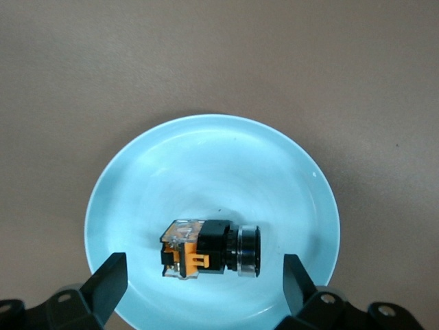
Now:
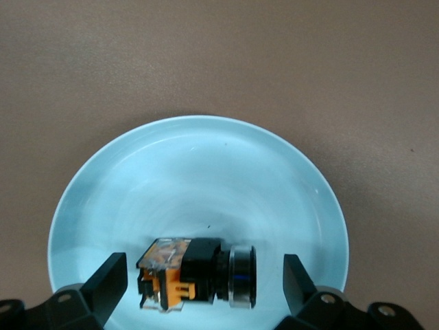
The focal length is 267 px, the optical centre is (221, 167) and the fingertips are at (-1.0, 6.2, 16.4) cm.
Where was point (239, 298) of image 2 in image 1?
[245, 268]
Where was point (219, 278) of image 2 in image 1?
[229, 251]
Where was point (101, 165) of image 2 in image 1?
[129, 156]
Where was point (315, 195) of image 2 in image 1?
[312, 183]
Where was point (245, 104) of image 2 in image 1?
[252, 104]
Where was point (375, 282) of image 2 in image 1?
[364, 260]
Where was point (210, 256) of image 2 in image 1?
[222, 233]
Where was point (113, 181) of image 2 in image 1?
[139, 171]
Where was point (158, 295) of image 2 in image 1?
[178, 266]
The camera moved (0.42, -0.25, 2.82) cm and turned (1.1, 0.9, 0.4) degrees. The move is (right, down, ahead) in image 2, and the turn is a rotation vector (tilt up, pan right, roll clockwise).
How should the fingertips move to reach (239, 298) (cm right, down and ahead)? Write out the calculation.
Match in image 1: (245, 268)
Lens distortion: small
Without the rotation = (245, 268) rotated by (-1.1, -0.9, -0.4) degrees = (242, 274)
Shift in y = 274 − 298 = -24 px
Pixels from centre = 274 − 167 = 107 px
Depth = (focal length × move down − pixels from centre × move ahead) / shift = (267 × (-0.25) − 107 × 2.82) / (-24) = (-66.75 − 301.74) / (-24) = -368.49 / (-24) = 15.4 cm
Right of the camera = (x − centre x) × depth / focal length = (239 − 221) × 15.4 / 267 = 1.0 cm
Down from the camera = (y − centre y) × depth / focal length = (298 − 167) × 15.4 / 267 = 7.6 cm
From the fingertips = (right, down, depth) − fingertips = (1.0, 7.6, 15.4) − (-1.0, 6.2, 16.4) = (2.0, 1.4, -1.0) cm
Between the fingers? maybe
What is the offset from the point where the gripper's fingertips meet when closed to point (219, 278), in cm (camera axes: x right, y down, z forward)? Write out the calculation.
Match in image 1: (229, 251)
Lens distortion: small
Without the rotation = (229, 251) rotated by (-1.1, -0.9, -0.4) degrees = (225, 257)
Shift in y = 257 − 278 = -21 px
Pixels from centre = 257 − 167 = 90 px
Depth = (focal length × move down − pixels from centre × move ahead) / shift = (267 × (-0.25) − 90 × 2.82) / (-21) = (-66.75 − 253.8) / (-21) = -320.55 / (-21) = 15.3 cm
Right of the camera = (x − centre x) × depth / focal length = (219 − 221) × 15.3 / 267 = -0.1 cm
Down from the camera = (y − centre y) × depth / focal length = (278 − 167) × 15.3 / 267 = 6.4 cm
From the fingertips = (right, down, depth) − fingertips = (-0.1, 6.4, 15.3) − (-1.0, 6.2, 16.4) = (0.9, 0.2, -1.1) cm
Between the fingers? yes
